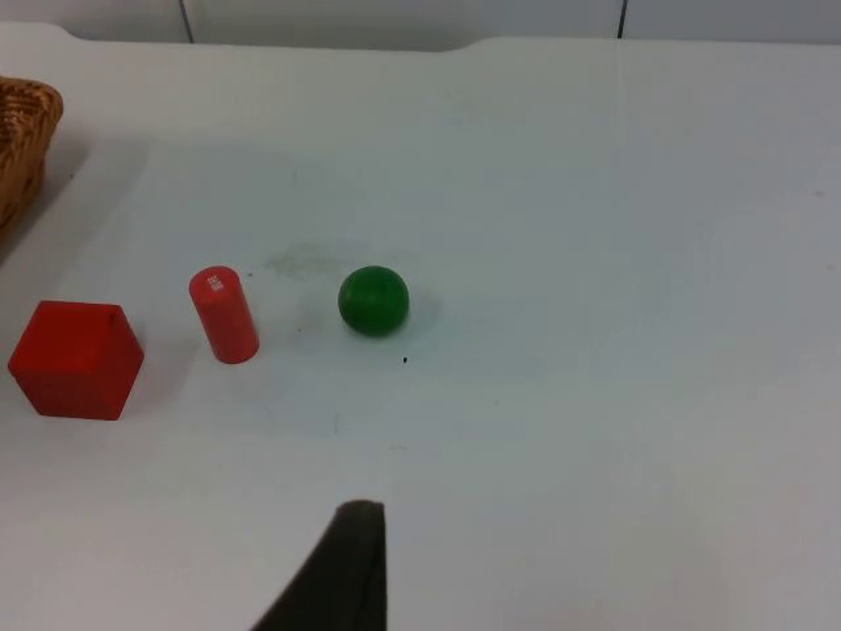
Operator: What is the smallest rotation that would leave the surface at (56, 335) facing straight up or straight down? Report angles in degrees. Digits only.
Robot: 3
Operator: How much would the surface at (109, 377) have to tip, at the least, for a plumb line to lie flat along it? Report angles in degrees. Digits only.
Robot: 0
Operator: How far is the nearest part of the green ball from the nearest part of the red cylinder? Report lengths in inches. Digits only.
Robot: 2.1
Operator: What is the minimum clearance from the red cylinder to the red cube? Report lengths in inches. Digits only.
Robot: 1.7
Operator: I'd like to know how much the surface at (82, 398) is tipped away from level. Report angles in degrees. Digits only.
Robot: 89
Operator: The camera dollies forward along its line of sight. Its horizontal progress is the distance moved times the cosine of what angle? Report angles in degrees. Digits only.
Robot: 48
